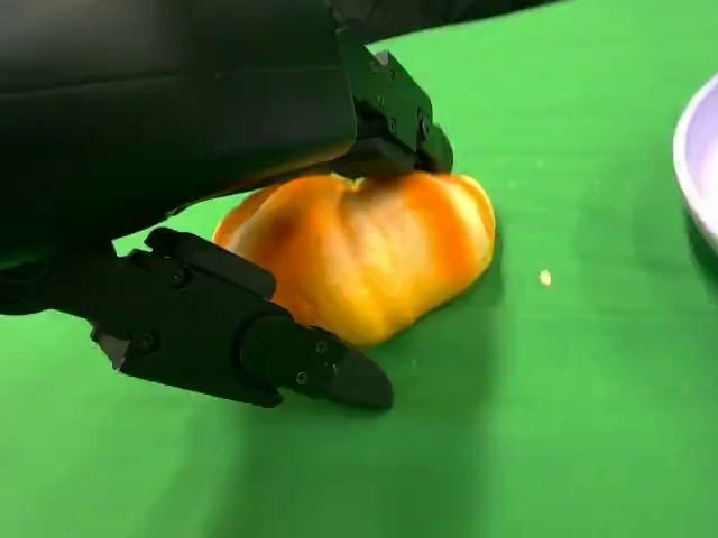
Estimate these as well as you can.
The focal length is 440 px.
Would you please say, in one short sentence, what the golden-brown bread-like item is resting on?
It is resting on a bright green surface.

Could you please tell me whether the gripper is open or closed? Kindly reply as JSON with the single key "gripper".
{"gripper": "open"}

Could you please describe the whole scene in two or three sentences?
A black gripper reaches in from the left, with its two fingers on either side of a golden-brown, bread-like item on a bright green surface. Part of a pale, round-rimmed dish is visible at the right edge, and a small pale crumb lies between it and the bread-like item.

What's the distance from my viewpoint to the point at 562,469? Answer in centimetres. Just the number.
10.6

